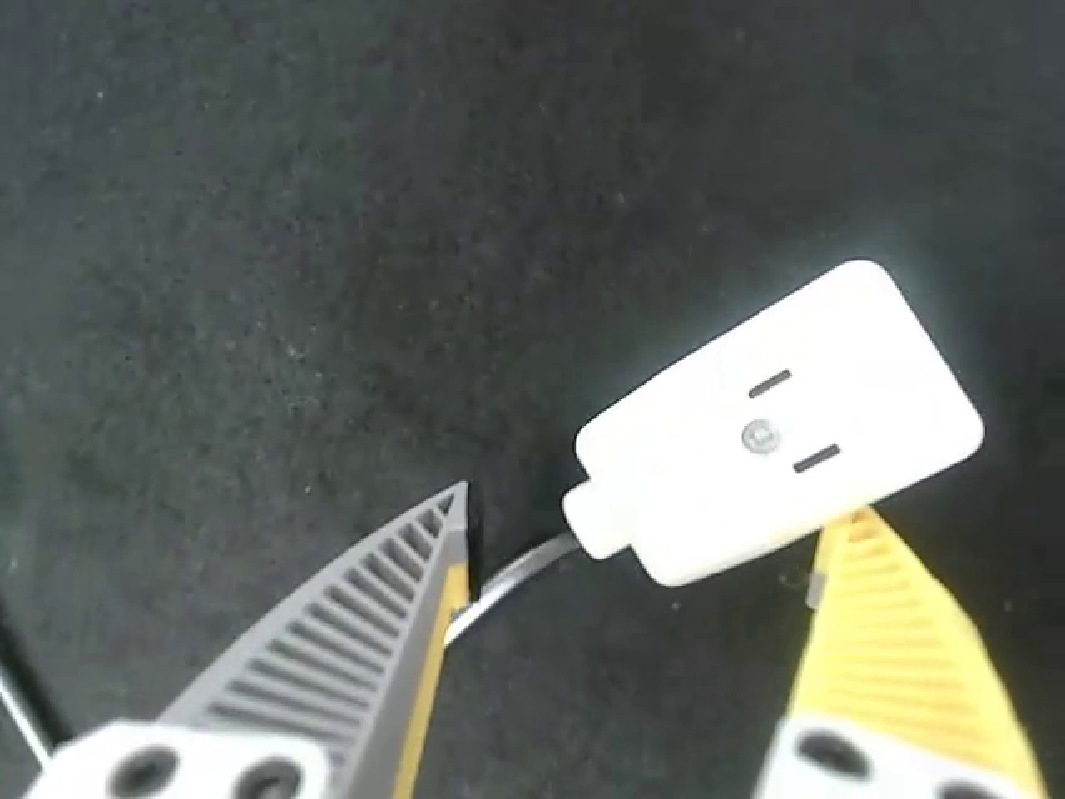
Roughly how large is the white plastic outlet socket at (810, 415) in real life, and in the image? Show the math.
Physical size ≈ 5.5 cm
Endpoints: (586, 549), (932, 343)
Size in the image = √((932 - 586)² + (549 - 343)²) = 403 px
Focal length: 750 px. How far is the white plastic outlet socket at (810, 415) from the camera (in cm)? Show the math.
Depth = focal length · physical size / size in the image = 750 · 5.5 / 403 = 10.2 cm
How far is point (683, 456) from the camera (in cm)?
10.8
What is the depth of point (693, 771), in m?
0.130
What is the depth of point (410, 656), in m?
0.097
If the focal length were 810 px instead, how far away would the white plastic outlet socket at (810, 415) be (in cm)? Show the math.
Depth = focal length · physical size / size in the image = 810 · 5.5 / 403 = 11.1 cm
